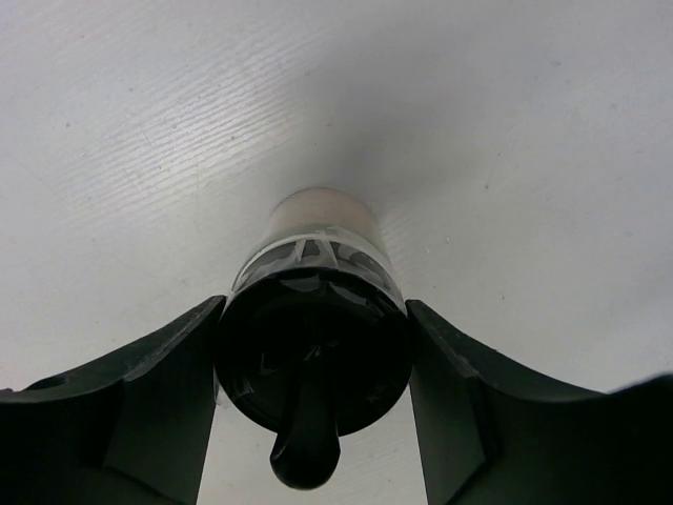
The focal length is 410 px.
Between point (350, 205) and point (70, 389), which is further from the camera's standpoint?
point (350, 205)

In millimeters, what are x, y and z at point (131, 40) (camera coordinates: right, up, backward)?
(-91, 100, -185)

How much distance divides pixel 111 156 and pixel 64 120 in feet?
0.084

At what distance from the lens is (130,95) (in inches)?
7.59

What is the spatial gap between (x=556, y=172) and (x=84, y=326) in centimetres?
27.6

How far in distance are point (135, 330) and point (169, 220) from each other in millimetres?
70

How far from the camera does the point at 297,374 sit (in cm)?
11.7

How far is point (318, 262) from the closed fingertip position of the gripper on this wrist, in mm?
32

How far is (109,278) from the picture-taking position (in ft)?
0.731

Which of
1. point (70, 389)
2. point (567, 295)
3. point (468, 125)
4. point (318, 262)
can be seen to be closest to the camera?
point (70, 389)

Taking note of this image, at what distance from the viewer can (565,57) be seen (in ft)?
0.658

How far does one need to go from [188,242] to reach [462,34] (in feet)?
0.563

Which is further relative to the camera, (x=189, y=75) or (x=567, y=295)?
(x=567, y=295)

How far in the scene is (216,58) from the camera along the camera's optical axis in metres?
0.190

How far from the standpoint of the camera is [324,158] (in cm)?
20.9

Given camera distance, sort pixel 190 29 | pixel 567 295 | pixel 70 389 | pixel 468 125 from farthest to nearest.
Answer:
pixel 567 295
pixel 468 125
pixel 190 29
pixel 70 389

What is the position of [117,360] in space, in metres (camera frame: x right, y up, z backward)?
(-0.046, -0.022, -0.087)

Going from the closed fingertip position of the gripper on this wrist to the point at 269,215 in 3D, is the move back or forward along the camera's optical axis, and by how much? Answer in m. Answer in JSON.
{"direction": "forward", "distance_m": 0.067}

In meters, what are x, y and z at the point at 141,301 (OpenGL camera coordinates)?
(-0.107, -0.024, -0.229)

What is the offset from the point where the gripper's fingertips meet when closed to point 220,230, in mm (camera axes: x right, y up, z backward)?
(-54, 32, -69)

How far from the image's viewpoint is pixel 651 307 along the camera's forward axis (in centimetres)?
25.3

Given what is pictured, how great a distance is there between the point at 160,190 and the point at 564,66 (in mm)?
212

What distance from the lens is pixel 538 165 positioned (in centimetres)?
21.8

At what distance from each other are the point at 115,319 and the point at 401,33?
21.3 centimetres

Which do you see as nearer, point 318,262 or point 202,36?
point 318,262

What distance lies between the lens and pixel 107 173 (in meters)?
0.204

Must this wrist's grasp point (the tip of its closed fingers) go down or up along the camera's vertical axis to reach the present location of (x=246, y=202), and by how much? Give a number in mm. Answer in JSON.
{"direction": "up", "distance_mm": 46}
